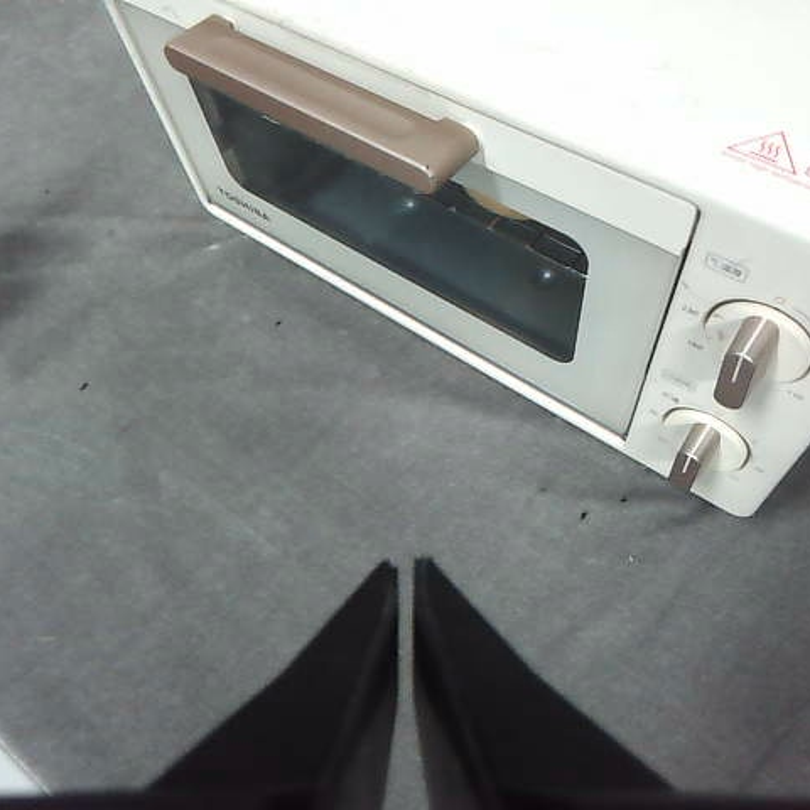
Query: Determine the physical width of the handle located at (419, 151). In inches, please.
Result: Measured across, the handle located at (419, 151) comes to 1.0 in.
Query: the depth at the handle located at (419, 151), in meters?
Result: The distance between the lens and the handle located at (419, 151) is 0.263 m.
